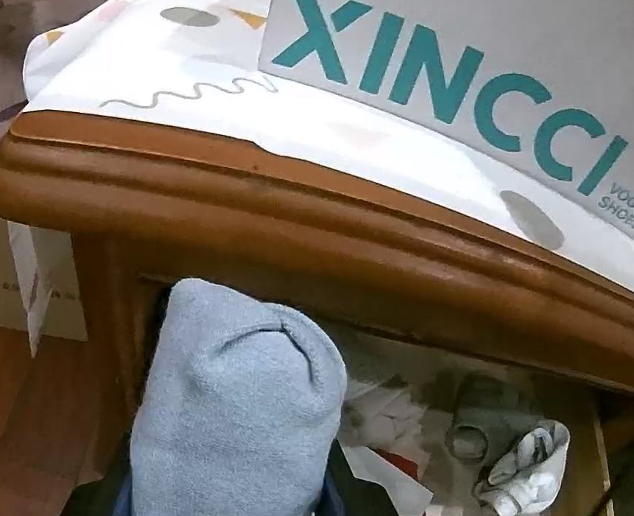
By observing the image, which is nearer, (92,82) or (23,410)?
(92,82)

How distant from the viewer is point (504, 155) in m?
0.194

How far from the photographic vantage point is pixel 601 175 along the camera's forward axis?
0.184 metres

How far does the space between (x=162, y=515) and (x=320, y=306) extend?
0.449 feet

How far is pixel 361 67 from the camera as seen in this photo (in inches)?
7.18

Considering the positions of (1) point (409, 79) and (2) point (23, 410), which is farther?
(2) point (23, 410)

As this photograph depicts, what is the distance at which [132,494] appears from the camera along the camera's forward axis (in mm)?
85

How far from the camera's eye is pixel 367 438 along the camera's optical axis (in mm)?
283

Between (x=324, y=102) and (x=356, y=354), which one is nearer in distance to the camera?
(x=324, y=102)

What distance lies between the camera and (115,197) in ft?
0.444

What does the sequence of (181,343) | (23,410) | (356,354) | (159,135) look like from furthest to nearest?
(23,410) > (356,354) > (159,135) > (181,343)

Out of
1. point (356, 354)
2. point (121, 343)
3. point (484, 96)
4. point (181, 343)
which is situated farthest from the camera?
point (356, 354)

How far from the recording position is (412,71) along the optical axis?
7.07 inches

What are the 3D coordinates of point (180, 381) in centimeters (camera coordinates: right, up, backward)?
(-2.9, -2.6, -9.2)

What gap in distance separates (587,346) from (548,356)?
61 millimetres

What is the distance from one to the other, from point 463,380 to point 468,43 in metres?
0.302

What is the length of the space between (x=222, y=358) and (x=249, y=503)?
33 millimetres

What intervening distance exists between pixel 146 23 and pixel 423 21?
0.138m

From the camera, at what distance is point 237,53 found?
0.198 metres

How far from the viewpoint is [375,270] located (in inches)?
5.98

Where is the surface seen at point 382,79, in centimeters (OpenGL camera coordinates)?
(3.0, 7.6, -18.4)

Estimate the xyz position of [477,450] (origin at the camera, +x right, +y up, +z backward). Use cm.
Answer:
(13.1, -14.3, -32.0)

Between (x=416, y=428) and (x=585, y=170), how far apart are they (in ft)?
0.794
